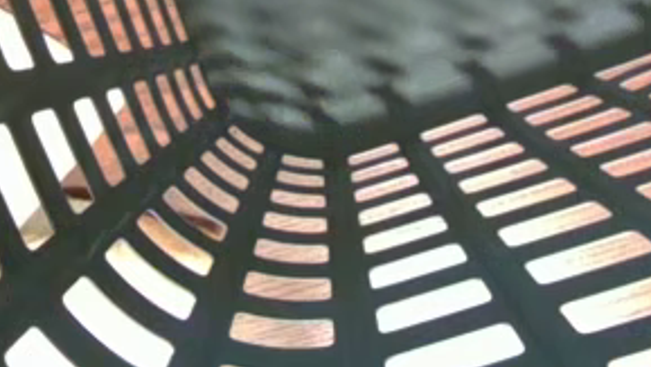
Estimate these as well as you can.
Estimate depth: the spot at (568, 100). Report lengths in cm. No need to be exact.
Answer:
29
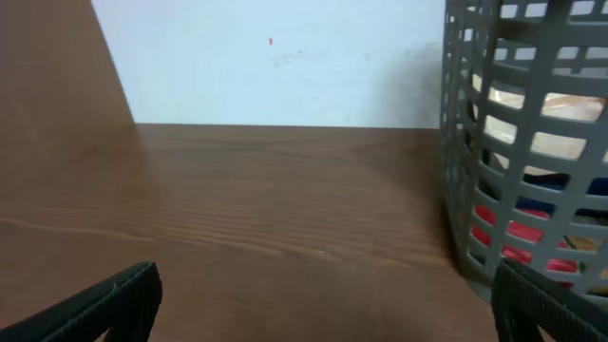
Estimate depth: the spot at (143, 156). Report lengths in cm. No need to be exact.
Answer:
57
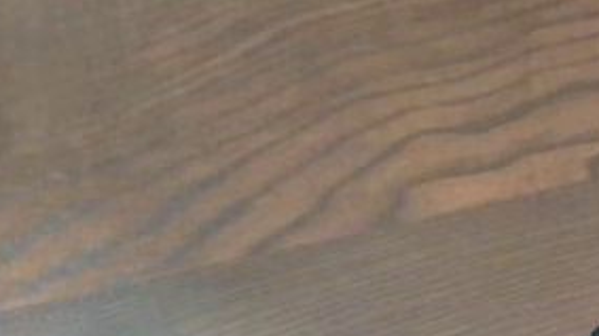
Estimate depth: the spot at (437, 244). Report lengths in cm. No need to be exact.
Answer:
37
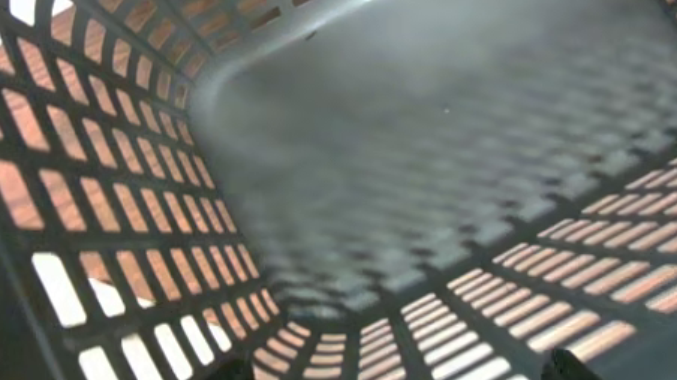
Estimate depth: the spot at (15, 295). Report lengths in cm. No need to be exact.
Answer:
13
